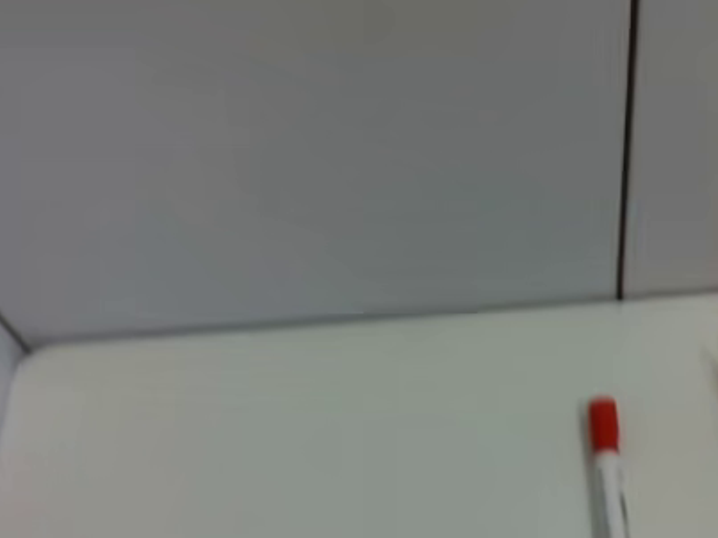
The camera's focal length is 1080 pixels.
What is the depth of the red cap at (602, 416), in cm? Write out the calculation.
True span ≈ 3.3 cm
Endpoints: (601, 397), (605, 449)
Span in pixels = √((605 − 601)² + (449 − 397)²) = 52 px
Distance = focal length × true span ÷ span in pixels = 1080 × 3.3 ÷ 52 = 68.5 cm
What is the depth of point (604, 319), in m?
0.706
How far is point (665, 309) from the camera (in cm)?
70.5
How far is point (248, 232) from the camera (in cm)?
64.7
